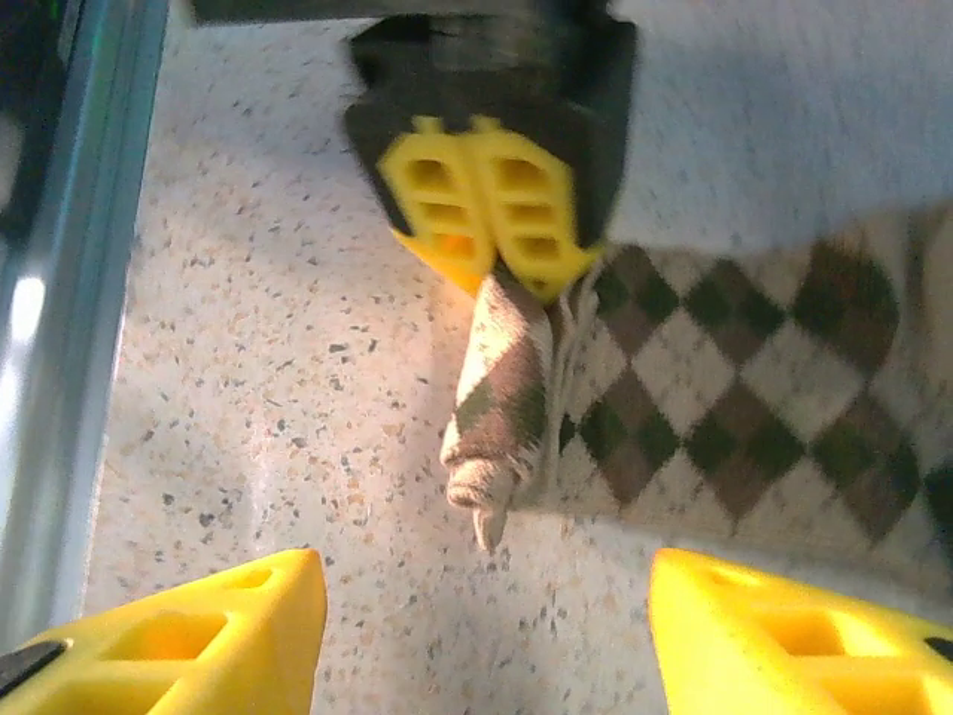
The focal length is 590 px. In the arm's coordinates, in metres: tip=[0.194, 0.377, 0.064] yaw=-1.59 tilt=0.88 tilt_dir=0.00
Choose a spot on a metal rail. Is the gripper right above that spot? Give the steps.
Metal rail: pixel (75, 298)
Going straight down, the gripper lands at: (492, 596)
Error right in the picture ≈ -0.133 m
Error up in the picture ≈ 0.088 m
Picture right, in the arm's axes = (cos(yaw), sin(yaw)) = (cos(-1.59), sin(-1.59)) = (-0.019, -1.000)
Picture up, in the arm's axes = (-sin(yaw), cos(yaw)) = (1.000, -0.019)
Move = error right × picture right + error up × picture up = -0.133 × (-0.019, -1.000) + 0.088 × (1.000, -0.019) = (0.091, 0.131) m
Goal = tip + move = (0.194, 0.377) + (0.091, 0.131) = (0.285, 0.508) m
Distance to move = √(0.091² + 0.131²) = 0.160 m
Lined up (within 0.02 m)? 0.160 ≥ 0.02, so no
